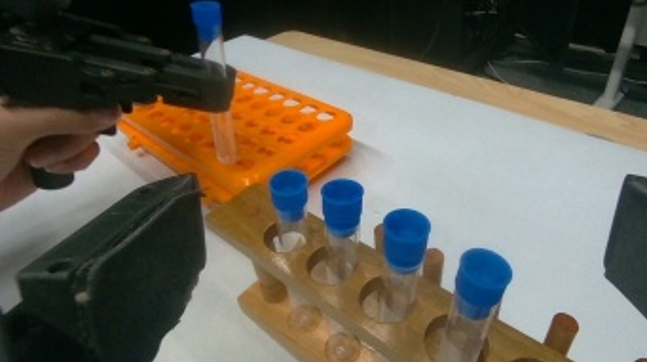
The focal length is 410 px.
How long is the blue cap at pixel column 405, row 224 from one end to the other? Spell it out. Two centimetres.
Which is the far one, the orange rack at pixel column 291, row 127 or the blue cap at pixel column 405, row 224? The orange rack.
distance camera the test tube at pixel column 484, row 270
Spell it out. Thirteen centimetres.
